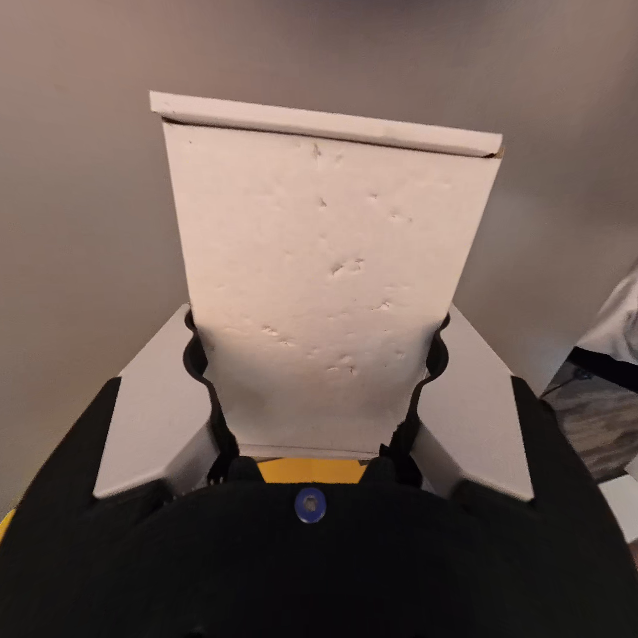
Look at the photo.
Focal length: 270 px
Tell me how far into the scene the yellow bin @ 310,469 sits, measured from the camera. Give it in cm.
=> Approx. 24.0 centimetres.
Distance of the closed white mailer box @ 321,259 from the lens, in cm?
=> Approx. 9.7 centimetres.
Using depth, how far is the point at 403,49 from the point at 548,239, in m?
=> Approx. 0.177 metres.
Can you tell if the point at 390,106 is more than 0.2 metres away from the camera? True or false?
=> False.
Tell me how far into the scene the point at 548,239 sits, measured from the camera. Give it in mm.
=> Approx. 211 millimetres.
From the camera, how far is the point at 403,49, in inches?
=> Approx. 5.0 inches.
